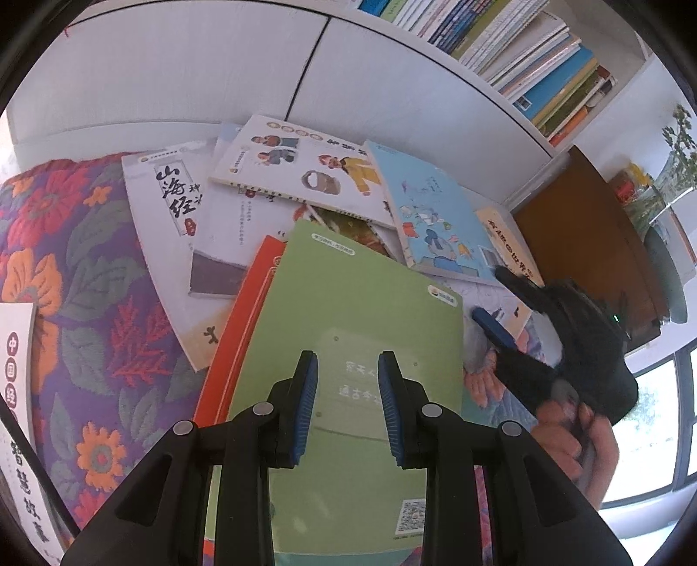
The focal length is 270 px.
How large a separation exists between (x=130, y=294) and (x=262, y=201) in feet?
0.43

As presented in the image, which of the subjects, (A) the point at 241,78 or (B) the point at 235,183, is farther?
(A) the point at 241,78

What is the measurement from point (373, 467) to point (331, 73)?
0.39 metres

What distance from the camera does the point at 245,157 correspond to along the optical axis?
0.706ft

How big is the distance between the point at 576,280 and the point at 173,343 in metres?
0.60

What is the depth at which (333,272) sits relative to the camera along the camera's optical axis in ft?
0.64

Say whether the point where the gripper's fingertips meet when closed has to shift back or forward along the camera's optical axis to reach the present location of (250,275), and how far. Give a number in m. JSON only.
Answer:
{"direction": "forward", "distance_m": 0.044}

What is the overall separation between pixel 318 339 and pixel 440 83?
350 mm

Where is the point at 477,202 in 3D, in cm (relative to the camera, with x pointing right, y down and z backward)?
(25.5, -16.9, -45.3)

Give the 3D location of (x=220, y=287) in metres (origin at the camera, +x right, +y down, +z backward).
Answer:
(-0.084, -0.002, -0.168)

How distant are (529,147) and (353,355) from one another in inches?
19.57

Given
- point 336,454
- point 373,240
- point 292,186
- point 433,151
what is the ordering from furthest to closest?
1. point 433,151
2. point 373,240
3. point 292,186
4. point 336,454

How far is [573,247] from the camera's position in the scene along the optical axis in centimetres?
38.1

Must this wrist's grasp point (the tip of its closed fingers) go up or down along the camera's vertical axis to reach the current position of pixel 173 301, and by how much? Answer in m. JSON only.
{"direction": "up", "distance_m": 0.028}

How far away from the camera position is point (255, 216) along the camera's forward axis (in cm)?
20.1

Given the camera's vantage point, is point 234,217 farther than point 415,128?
No

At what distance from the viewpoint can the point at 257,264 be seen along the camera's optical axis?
0.18 metres

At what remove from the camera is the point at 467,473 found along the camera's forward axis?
0.163ft

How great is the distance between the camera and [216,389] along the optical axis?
137mm

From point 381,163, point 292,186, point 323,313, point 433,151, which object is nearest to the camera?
point 323,313

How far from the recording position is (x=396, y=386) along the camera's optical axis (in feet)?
0.30

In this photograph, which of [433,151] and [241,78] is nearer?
[241,78]

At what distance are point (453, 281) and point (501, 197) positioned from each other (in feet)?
1.24

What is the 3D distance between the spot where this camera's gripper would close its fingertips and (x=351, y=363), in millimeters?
42

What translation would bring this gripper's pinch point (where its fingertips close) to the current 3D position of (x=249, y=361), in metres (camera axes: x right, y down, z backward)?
(-0.055, 0.006, -0.014)

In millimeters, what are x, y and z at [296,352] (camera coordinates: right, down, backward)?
(-30, 37, -158)

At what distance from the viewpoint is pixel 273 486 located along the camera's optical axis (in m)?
0.12
